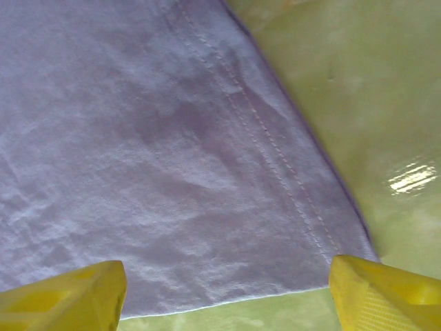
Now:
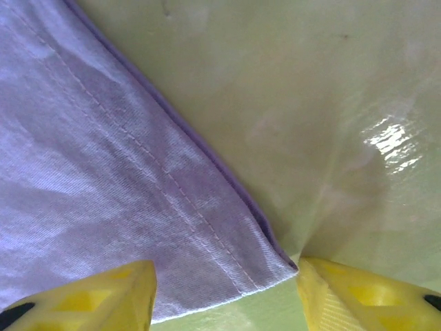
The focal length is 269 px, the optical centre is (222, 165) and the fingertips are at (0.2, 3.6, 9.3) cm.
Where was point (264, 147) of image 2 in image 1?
[377, 176]
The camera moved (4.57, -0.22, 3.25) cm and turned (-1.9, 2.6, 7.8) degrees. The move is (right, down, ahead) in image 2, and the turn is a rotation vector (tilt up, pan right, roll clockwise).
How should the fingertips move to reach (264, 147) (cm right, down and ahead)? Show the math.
In image 1: (377, 176)
Lens distortion: small
Corrected for the turn = (377, 176) rotated by (1.9, -2.6, -7.8) degrees = (361, 147)
Shift in x = 361 − 264 = 97 px
Pixels from centre = 361 − 222 = 139 px
Depth = (focal length × move right − pixels from centre × move ahead) ÷ shift = (269 × 4.57 − 139 × 3.25) ÷ 97 = (1229.33 − 451.75) ÷ 97 = 777.58 ÷ 97 = 8.0 cm
Right of the camera = (x − centre x) × depth ÷ focal length = (264 − 222) × 8.0 ÷ 269 = 1.2 cm
Down from the camera = (y − centre y) × depth ÷ focal length = (147 − 165) × 8.0 ÷ 269 = -0.5 cm
From the fingertips = (right, down, depth) − fingertips = (1.2, -0.5, 8.0) − (0.2, 3.6, 9.3) = (1.0, -4.1, -1.3) cm
Would the fingertips close on that exact spot? no
